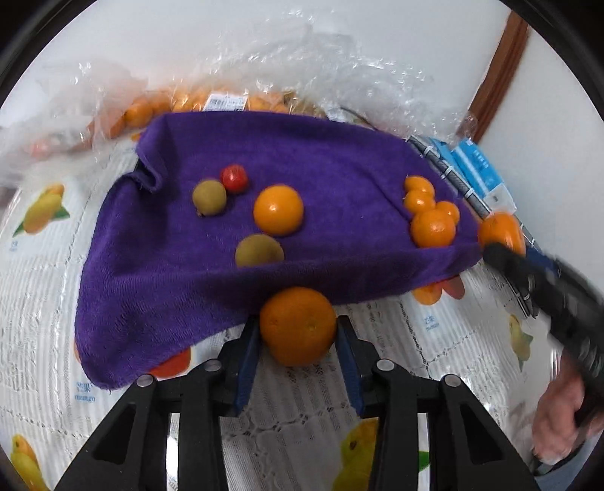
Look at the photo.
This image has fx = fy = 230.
Using the wrist camera's axes, express the position of the big orange at x=298, y=326 relative to the small red fruit at x=234, y=178 as left/right, up/down and forward/back distances. (Unit: m)
=> 0.048 to the right, 0.091 down and 0.064 back
Hey, the place where the small red fruit at x=234, y=178 is: how would the purple towel at x=321, y=166 have to move to get there, in the camera's left/right, up/down and forward/back? (Unit: m)
=> 0.073 to the left, 0.039 down and 0.069 back
Is the big orange at x=298, y=326 too wide for the robot's fingers, which open to 0.015 m? Answer yes or no.
=> Yes.
